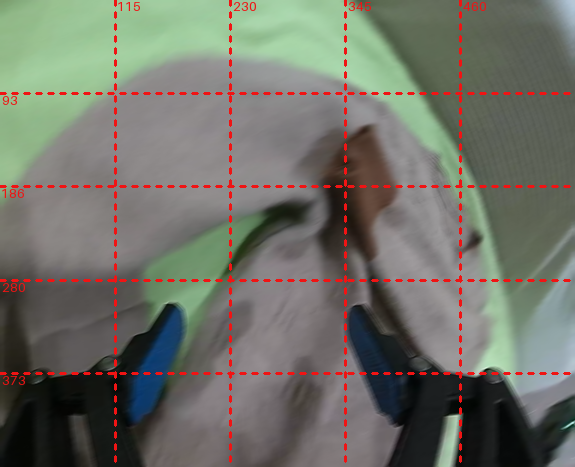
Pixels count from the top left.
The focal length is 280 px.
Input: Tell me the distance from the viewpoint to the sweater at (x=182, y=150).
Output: The depth is 4.9 inches.
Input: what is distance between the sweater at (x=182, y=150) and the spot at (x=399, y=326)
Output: They're about 7.6 inches apart.
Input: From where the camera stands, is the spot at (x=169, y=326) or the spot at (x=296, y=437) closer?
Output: The spot at (x=169, y=326) is nearer the lens.
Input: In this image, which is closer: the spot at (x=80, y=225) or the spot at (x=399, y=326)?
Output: The spot at (x=80, y=225), it seems.
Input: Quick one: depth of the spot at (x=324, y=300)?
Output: Around 6.3 inches.
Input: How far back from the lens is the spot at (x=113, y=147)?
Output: About 4.2 inches.
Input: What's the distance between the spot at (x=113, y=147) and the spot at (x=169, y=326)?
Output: It comes to 3.4 inches.
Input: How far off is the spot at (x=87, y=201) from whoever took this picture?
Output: Maybe 3.9 inches.
